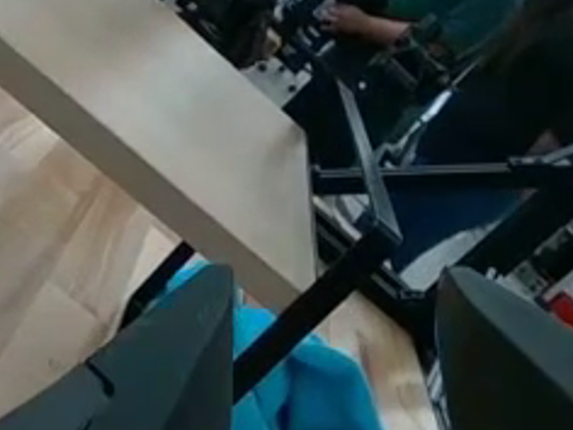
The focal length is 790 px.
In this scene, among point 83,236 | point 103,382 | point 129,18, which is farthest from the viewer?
point 83,236

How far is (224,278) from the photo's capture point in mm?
101

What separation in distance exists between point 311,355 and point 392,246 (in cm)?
21.8

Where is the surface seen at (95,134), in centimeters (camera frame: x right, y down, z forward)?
(-5.4, -2.3, 22.3)

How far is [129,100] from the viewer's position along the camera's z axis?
0.251 m

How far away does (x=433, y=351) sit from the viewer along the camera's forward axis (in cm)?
81.4

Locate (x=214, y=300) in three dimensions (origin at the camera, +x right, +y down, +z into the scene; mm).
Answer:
(-8, 10, 93)

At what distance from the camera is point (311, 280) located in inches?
9.87

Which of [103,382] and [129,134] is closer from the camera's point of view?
[103,382]

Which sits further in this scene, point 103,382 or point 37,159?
point 37,159

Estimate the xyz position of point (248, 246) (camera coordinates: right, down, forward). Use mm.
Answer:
(-11, 9, 236)

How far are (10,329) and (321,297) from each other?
0.604 feet

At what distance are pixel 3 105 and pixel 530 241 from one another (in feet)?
1.729

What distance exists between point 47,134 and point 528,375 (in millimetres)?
489

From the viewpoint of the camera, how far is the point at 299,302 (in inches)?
9.36

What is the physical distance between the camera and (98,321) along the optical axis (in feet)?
1.372

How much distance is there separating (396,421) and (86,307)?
0.314 m

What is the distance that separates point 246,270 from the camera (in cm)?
23.7

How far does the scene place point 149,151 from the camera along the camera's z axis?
232 mm

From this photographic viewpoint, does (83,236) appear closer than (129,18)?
No

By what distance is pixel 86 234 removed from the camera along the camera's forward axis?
47.2 cm

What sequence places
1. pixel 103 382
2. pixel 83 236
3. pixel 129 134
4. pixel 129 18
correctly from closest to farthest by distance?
pixel 103 382
pixel 129 134
pixel 129 18
pixel 83 236
